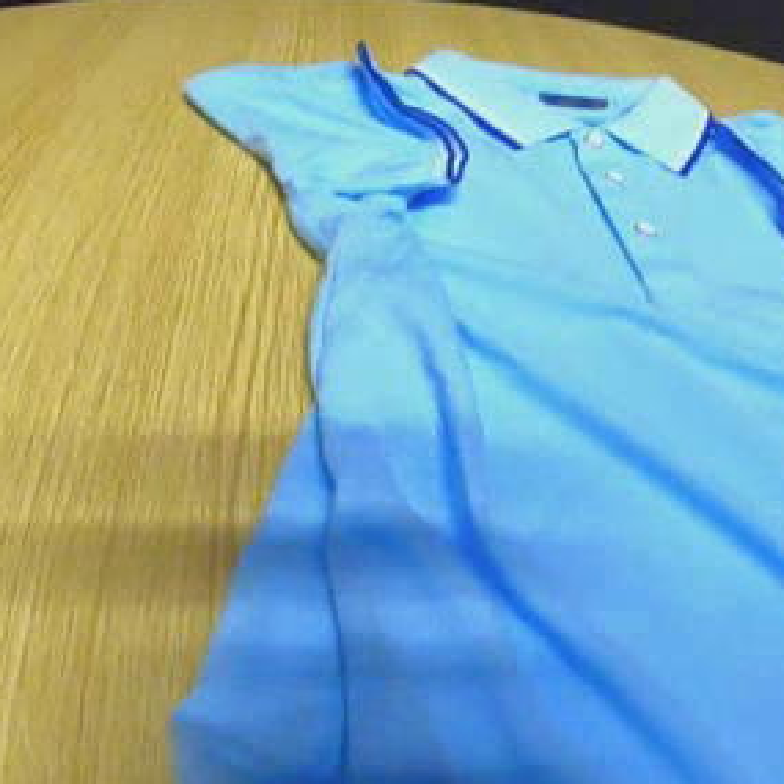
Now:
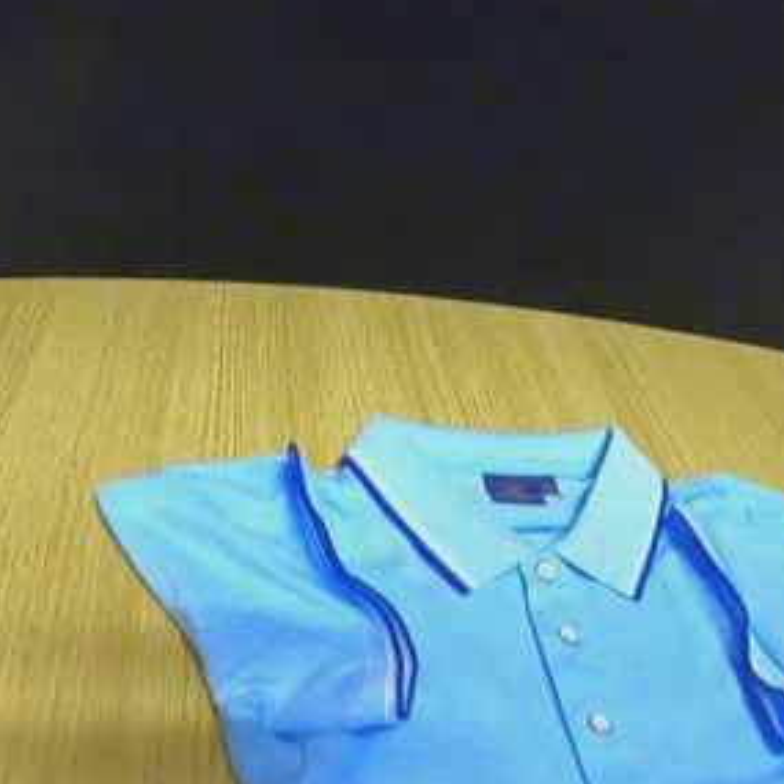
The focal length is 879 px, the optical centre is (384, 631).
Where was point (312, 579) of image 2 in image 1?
[373, 119]
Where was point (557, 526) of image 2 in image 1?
[605, 119]
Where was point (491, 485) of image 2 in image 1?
[546, 96]
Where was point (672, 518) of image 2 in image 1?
[719, 132]
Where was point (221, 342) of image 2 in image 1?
[302, 21]
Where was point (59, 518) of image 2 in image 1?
[149, 107]
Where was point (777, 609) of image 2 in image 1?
out of view
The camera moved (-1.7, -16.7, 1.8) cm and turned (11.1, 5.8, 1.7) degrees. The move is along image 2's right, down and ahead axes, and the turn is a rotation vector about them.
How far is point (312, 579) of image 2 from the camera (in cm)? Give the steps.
Same point in image 1: (373, 119)
Lens distortion: too large to triangulate
Depth ≈ 36.5 cm
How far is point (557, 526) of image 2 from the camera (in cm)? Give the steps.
Same point in image 1: (605, 119)
Lens distortion: too large to triangulate
Depth ≈ 42.6 cm
